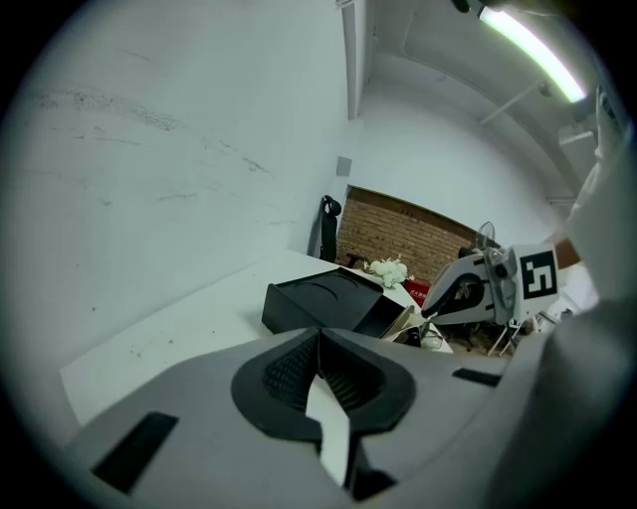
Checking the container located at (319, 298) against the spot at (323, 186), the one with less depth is the container located at (319, 298).
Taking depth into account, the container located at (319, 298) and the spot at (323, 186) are 1.14 m apart.
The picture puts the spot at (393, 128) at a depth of 1.40 m.
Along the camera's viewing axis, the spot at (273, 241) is 0.58 m out.
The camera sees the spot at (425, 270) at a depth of 1.83 m.
